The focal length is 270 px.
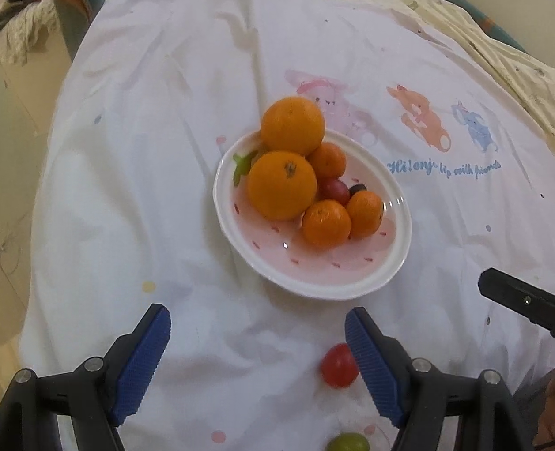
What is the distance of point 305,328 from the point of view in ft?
0.698

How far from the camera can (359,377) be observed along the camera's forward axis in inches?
7.88

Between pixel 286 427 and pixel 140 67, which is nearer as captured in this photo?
pixel 286 427

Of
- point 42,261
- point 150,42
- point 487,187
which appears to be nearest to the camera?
point 42,261

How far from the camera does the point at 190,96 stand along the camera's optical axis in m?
0.285

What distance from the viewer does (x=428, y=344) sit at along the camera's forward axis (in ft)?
0.713

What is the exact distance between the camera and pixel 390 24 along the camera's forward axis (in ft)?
1.825

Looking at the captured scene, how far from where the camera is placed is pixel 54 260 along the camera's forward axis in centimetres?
17.6

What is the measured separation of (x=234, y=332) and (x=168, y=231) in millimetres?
99

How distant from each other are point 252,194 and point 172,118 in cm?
13.1

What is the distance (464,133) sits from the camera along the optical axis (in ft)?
1.266

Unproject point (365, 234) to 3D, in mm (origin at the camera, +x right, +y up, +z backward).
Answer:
(84, -8, -251)

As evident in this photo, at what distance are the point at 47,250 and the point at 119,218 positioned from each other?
0.082 meters

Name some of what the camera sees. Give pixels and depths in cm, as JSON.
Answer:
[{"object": "plate", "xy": [396, 259], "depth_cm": 23.7}, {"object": "red tomato", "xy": [337, 366], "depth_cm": 18.8}]

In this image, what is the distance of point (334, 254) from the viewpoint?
252 mm

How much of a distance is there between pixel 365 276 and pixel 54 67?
0.840 metres

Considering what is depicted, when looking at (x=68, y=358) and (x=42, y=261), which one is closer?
(x=68, y=358)

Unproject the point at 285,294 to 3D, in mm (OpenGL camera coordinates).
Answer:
(7, -57, -219)
